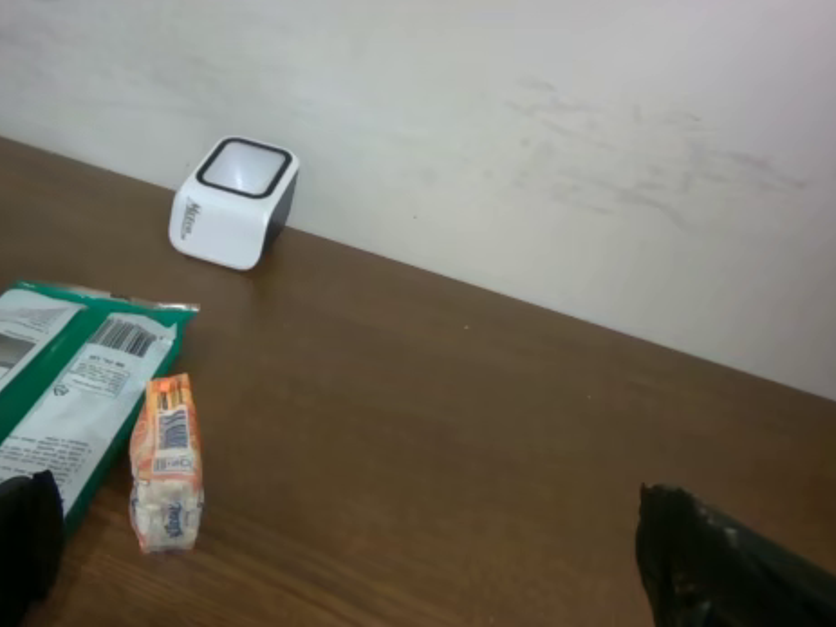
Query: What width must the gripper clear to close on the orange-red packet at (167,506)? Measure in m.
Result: 0.030 m
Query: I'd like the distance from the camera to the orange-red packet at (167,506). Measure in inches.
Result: 10.3 in
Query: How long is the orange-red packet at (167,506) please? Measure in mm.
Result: 84 mm
